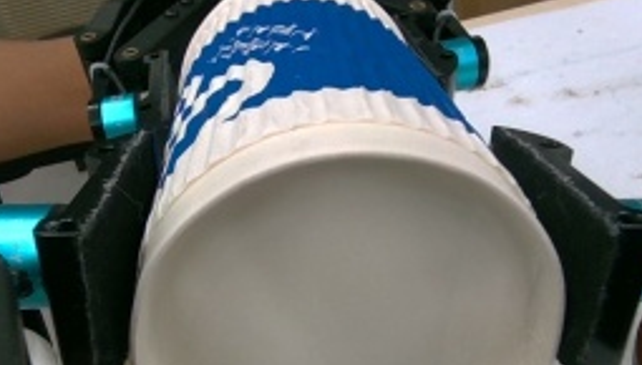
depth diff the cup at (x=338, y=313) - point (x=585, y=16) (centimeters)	-48.3
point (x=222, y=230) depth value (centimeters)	6.8
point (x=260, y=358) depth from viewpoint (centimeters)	7.7
